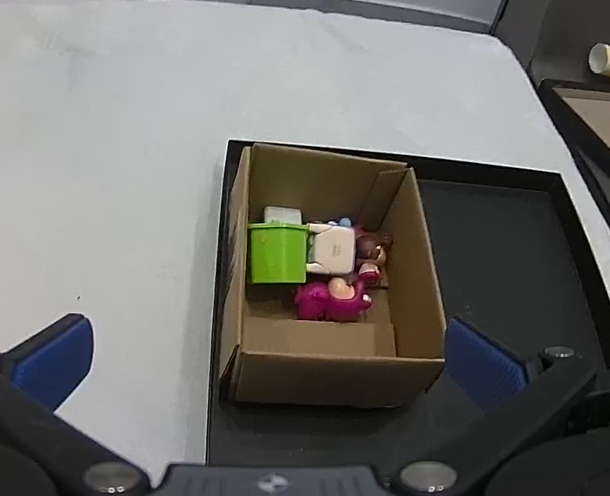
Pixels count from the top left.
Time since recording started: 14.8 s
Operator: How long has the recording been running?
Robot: The recording has been running for 14.8 seconds.
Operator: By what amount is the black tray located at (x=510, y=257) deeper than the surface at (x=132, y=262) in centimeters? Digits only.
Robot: 8.3
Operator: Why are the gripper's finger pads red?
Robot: They're blue, not red.
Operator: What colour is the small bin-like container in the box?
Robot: The small bin-like container is bright green.
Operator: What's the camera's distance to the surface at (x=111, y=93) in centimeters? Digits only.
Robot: 62.6
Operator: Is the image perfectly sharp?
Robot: No, it's a bit soft and grainy.
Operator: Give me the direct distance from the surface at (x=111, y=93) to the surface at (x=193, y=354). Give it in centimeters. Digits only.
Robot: 36.8
